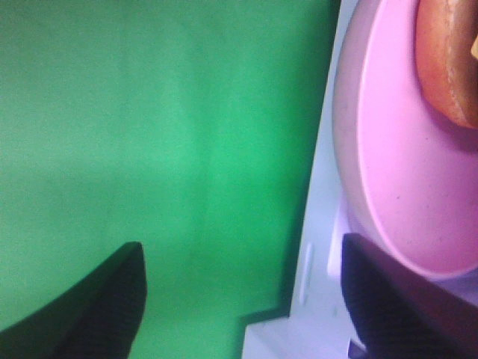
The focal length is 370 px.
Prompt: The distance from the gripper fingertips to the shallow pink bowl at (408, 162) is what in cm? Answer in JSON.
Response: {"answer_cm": 15.5}

